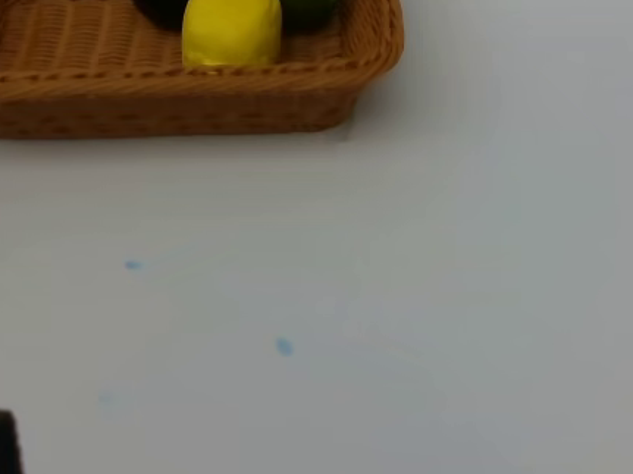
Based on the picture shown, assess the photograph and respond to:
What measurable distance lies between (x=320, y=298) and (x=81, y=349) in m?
0.12

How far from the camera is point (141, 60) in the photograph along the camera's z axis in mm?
587

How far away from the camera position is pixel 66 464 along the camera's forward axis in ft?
1.31

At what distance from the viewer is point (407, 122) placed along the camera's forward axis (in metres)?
0.55

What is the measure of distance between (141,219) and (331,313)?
126 mm

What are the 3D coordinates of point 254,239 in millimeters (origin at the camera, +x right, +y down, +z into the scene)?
(-34, 2, 488)

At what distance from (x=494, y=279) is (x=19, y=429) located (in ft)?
0.80

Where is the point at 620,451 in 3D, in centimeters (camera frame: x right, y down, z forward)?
(13.6, 9.5, 39.7)

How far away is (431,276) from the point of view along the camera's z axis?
0.47m

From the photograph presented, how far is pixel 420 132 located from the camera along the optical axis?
0.55 m

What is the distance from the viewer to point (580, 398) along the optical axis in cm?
41.5

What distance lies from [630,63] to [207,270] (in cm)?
32.0

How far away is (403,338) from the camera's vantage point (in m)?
0.44

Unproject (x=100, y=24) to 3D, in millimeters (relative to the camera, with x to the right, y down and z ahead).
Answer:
(-149, -147, 616)

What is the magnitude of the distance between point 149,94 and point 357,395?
0.20m

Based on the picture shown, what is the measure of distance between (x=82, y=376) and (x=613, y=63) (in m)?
0.39

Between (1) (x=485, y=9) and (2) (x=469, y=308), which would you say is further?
(1) (x=485, y=9)

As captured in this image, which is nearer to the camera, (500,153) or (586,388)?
(586,388)

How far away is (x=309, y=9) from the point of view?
581 millimetres

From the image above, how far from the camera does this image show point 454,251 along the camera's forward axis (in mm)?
480

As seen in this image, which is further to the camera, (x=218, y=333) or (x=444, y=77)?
(x=444, y=77)
